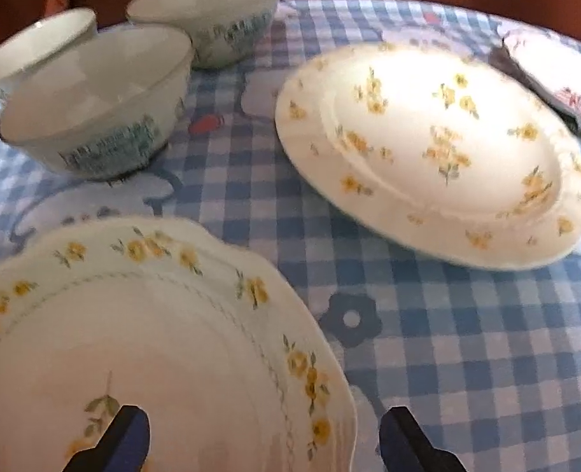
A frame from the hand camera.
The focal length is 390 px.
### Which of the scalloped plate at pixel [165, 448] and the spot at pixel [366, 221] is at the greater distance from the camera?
The spot at pixel [366, 221]

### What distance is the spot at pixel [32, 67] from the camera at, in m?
0.23 m

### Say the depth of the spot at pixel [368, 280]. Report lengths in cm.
19 cm

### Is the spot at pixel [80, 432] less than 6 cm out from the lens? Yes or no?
No

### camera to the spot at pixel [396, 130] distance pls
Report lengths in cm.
25 cm

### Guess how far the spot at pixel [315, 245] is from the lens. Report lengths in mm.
206 mm

